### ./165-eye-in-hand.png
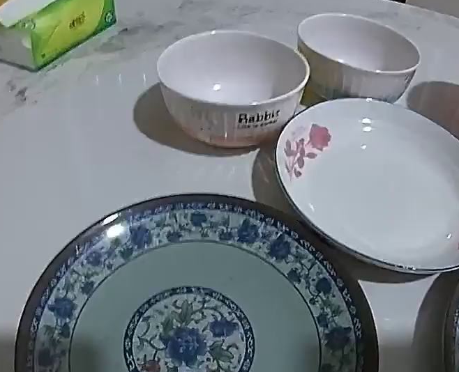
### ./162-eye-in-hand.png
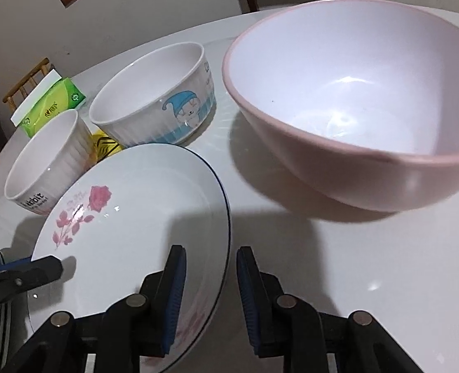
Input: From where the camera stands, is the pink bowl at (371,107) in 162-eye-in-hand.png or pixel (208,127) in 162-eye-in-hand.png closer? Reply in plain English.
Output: Should be the pink bowl at (371,107) in 162-eye-in-hand.png.
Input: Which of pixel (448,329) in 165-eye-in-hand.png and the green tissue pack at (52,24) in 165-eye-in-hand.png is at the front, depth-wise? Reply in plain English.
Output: Pixel (448,329) in 165-eye-in-hand.png, it seems.
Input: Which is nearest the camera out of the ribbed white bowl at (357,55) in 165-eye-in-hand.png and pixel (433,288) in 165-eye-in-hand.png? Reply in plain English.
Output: Pixel (433,288) in 165-eye-in-hand.png, I think.
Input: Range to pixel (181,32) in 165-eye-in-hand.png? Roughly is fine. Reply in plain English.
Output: Somewhere near 19 in.
